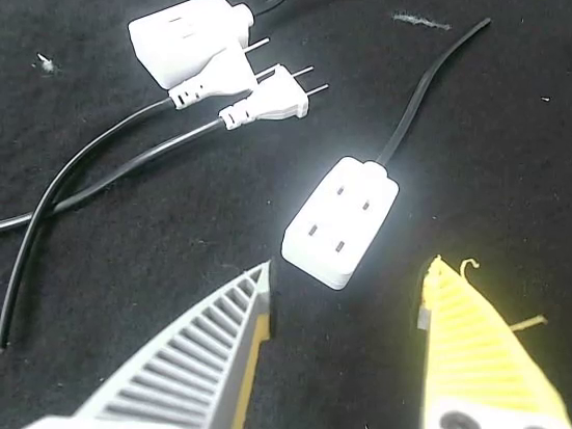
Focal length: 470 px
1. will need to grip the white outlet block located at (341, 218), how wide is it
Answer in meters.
I'd put it at 0.029 m.
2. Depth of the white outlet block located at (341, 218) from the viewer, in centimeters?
Roughly 18.0 cm.
